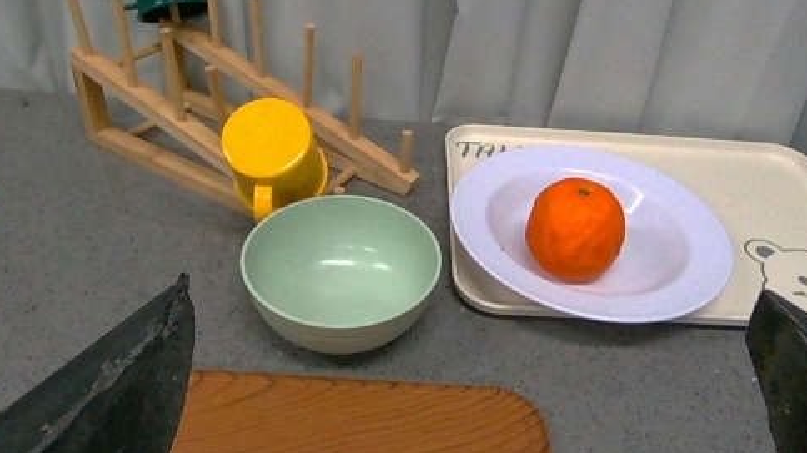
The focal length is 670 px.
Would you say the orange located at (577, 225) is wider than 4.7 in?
No
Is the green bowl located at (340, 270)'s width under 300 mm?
Yes
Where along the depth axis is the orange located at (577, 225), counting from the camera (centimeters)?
49.3 cm
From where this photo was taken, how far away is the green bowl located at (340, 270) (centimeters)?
50.8 cm
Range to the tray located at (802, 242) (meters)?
0.600 m
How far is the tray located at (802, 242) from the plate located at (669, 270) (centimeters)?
15.7 cm
